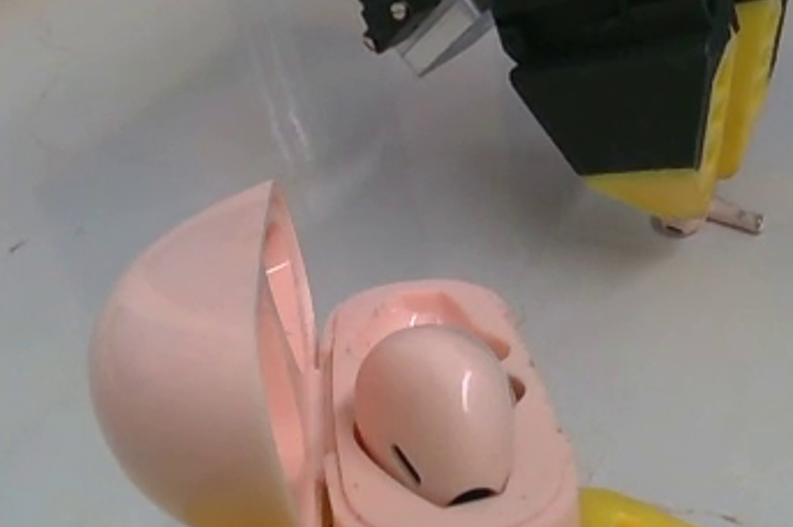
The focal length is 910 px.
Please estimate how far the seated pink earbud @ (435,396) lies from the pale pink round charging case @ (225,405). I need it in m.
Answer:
About 0.016 m, straight-line.
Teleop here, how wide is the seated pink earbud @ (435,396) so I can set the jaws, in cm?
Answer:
1.3 cm wide.
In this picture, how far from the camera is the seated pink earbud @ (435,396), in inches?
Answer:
2.8 in.
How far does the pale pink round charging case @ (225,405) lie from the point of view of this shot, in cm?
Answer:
Somewhere near 6.3 cm.
